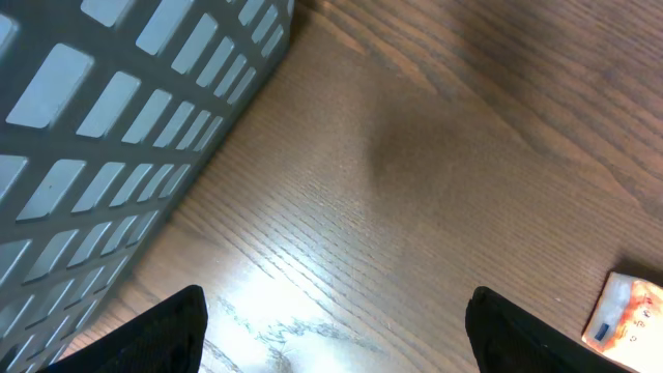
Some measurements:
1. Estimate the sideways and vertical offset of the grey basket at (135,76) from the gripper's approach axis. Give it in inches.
You'd move 2.8 in left and 2.2 in up.
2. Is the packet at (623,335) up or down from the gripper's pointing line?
You'd move down.
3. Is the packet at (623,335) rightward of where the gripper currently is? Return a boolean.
true
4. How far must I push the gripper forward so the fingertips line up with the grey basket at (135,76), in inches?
Around 2.1 in to go.
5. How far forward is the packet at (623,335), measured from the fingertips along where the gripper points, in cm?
Approx. 8.3 cm.
